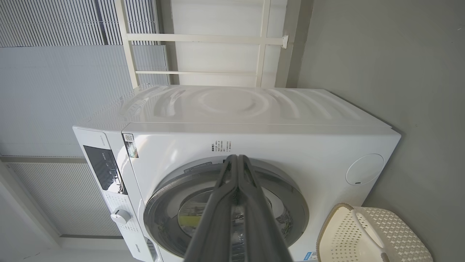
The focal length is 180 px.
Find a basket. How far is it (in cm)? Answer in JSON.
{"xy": [385, 229], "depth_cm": 36.2}
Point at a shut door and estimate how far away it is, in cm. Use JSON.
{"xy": [163, 207], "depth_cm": 43.2}
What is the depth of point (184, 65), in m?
1.041
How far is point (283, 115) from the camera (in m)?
0.459
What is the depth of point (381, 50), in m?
0.467
